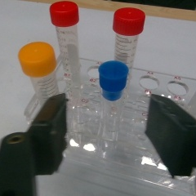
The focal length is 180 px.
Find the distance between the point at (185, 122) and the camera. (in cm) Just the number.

7.1

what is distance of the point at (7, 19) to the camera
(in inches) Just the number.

14.1

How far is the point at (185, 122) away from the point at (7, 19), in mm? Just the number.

402

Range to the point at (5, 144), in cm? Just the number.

6.1

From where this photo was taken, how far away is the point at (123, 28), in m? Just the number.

0.116

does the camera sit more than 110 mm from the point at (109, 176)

yes

